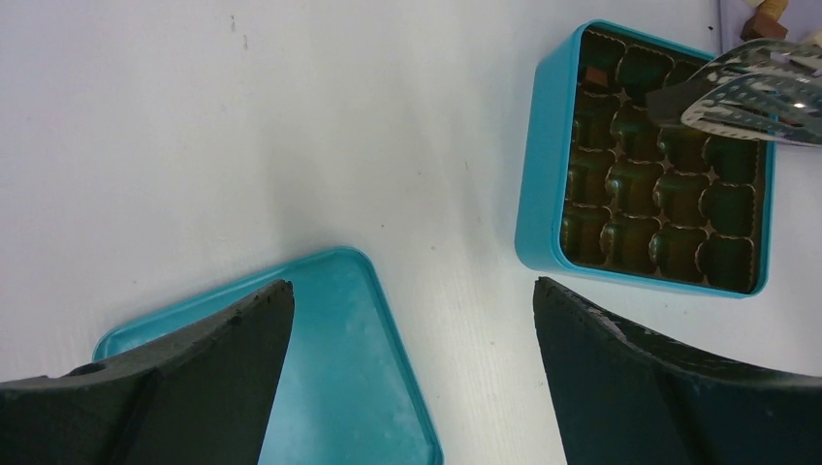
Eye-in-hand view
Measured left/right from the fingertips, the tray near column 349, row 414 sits 4.6 cm left.
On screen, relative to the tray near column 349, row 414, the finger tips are higher.
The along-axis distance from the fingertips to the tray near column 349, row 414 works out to 0.9 cm.
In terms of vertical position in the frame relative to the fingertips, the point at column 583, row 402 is further down.
